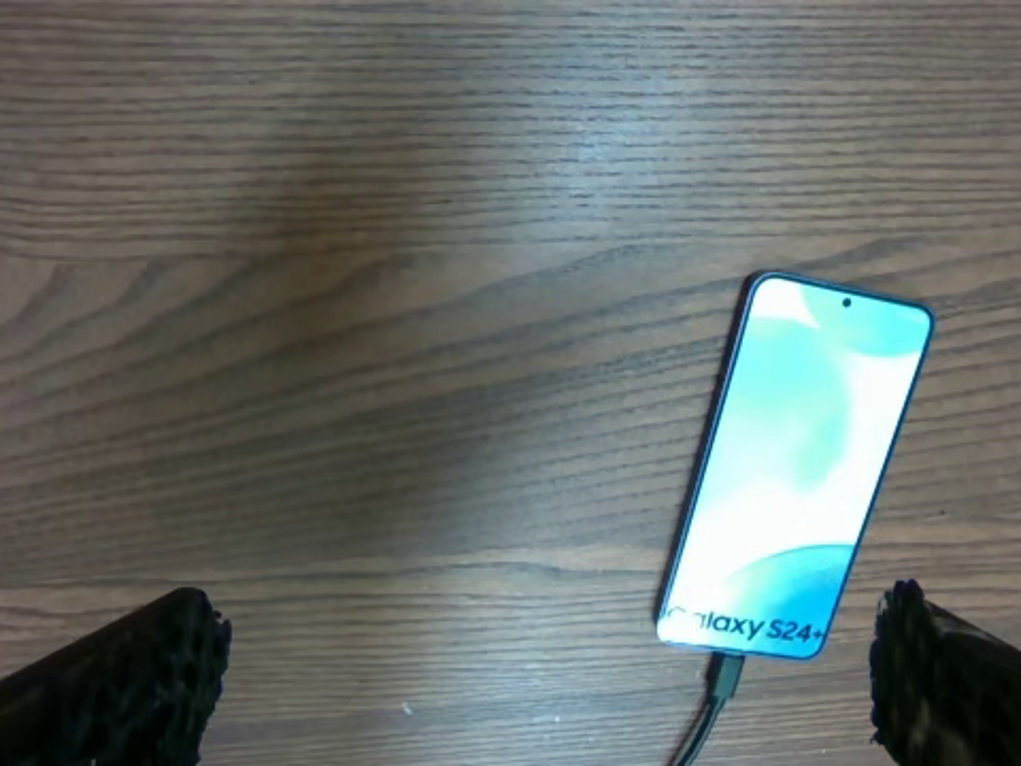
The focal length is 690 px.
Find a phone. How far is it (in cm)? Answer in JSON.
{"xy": [832, 341], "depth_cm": 26.1}
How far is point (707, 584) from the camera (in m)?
0.286
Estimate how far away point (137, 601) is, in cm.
27.2
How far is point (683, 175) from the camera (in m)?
0.249
